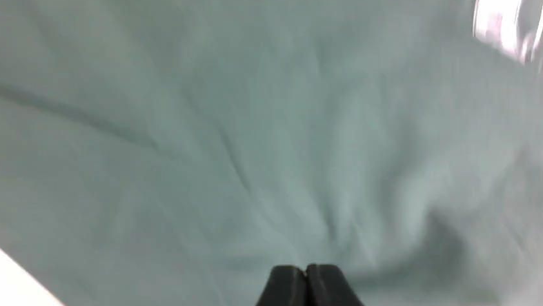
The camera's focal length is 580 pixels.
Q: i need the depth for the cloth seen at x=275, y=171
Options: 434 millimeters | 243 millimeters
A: 243 millimeters
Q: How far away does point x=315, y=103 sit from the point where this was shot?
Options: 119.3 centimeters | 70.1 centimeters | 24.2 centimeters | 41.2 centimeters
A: 24.2 centimeters
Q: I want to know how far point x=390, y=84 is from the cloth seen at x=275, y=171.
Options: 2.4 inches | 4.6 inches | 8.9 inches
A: 2.4 inches
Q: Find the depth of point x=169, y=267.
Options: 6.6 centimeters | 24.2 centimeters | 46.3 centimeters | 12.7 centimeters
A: 24.2 centimeters
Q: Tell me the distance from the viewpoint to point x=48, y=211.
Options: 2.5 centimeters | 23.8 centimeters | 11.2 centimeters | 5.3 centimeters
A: 23.8 centimeters
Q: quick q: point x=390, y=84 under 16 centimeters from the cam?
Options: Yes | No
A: No
